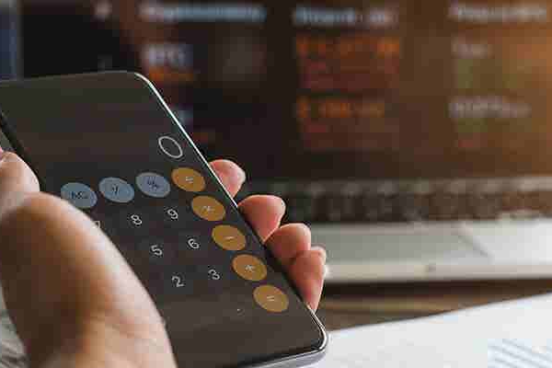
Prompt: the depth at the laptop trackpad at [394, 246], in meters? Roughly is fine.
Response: That's 0.83 meters.

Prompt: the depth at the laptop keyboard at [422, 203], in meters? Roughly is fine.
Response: That's 0.91 meters.

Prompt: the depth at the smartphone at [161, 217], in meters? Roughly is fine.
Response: That's 0.63 meters.

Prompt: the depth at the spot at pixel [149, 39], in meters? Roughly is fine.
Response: That's 0.95 meters.

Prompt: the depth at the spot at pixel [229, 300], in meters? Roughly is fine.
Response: That's 0.61 meters.

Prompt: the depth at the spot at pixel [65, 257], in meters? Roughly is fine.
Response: That's 0.51 meters.

